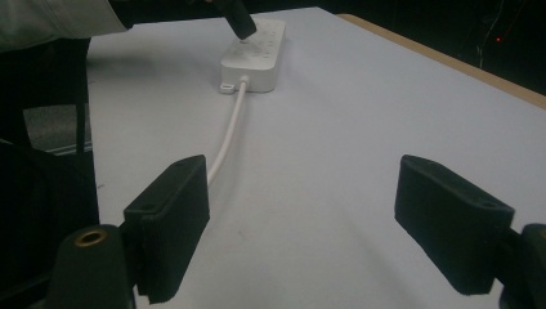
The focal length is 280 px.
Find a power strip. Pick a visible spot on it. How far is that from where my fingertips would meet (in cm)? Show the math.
Where the fingertips would meet: pixel (294, 170), depth ≈ 11.2 cm
Power strip: pixel (253, 54), depth ≈ 36.3 cm
Ahead = object depth - fingertip depth = 36.3 - 11.2 = 25.1 cm
Right of the fingertips ≈ -3.4 cm
Down from the fingertips ≈ -13.6 cm
Total distance = sqrt(ahead^2 + right^2 + down^2) = sqrt(25.1^2 + (-3.4)^2 + (-13.6)^2) = 28.7 cm
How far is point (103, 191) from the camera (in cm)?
21.9
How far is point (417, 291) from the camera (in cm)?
17.3
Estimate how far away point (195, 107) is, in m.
0.318
